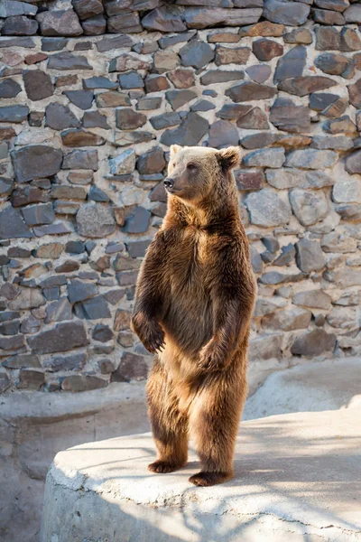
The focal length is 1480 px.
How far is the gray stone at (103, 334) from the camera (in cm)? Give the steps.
Edge pixels: (92, 333), (112, 333)
Physical size ≈ 16.2 cm
Apparent size = 112 − 92 = 20 px
Distance from the camera = focal length × physical size ÷ apparent size = 1480 × 16.2 ÷ 20 = 1198.8 cm
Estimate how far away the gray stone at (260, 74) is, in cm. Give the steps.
Edge pixels: (245, 70), (271, 70)
Physical size ≈ 21.2 cm
Apparent size = 271 − 245 = 26 px
Distance from the camera = focal length × physical size ÷ apparent size = 1480 × 21.2 ÷ 26 = 1206.8 cm
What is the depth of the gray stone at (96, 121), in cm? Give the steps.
Edge pixels: (82, 126), (110, 127)
Physical size ≈ 21.5 cm
Apparent size = √((110 − 82)² + (127 − 126)²) = 28 px
Distance from the camera = focal length × physical size ÷ apparent size = 1480 × 21.5 ÷ 28 = 1136.4 cm
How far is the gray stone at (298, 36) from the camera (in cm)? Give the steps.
Edge pixels: (283, 36), (312, 38)
Physical size ≈ 24.4 cm
Apparent size = √((312 − 283)² + (38 − 36)²) = 29 px
Distance from the camera = focal length × physical size ÷ apparent size = 1480 × 24.4 ÷ 29 = 1245.2 cm
